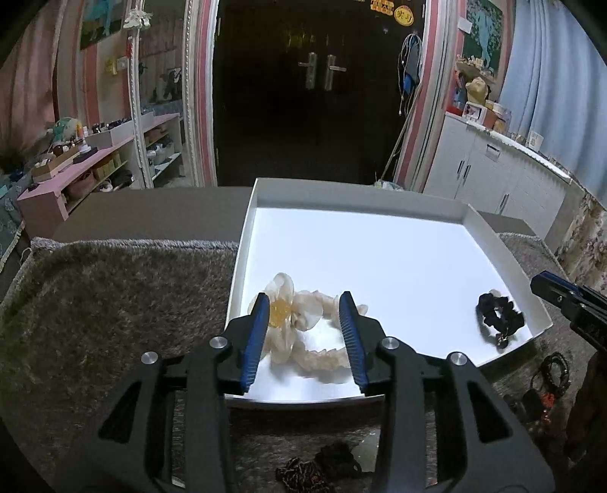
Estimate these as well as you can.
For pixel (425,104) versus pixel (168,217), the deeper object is pixel (425,104).
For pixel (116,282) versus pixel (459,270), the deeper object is pixel (459,270).
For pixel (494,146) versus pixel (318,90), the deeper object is pixel (318,90).
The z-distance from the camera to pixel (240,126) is 149.3 cm.
